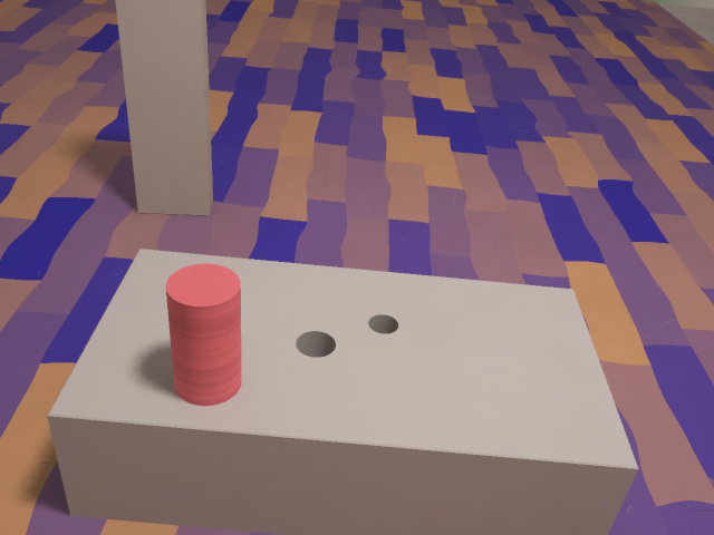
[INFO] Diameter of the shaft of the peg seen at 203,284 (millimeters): 23 millimeters
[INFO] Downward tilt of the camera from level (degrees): 34°
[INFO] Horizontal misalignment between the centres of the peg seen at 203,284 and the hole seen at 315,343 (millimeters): 43 millimeters
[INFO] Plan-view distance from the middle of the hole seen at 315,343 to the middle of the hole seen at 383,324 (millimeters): 30 millimeters
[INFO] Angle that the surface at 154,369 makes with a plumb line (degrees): 90°
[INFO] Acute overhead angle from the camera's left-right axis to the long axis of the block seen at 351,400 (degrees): 2°
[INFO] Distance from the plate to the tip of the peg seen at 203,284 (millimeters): 42 millimeters
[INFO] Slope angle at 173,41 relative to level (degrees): 90°
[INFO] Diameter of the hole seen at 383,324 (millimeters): 12 millimeters
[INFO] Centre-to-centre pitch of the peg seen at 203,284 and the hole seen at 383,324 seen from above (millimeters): 73 millimeters
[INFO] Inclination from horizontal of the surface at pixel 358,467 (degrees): 90°
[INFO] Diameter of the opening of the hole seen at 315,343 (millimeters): 15 millimeters
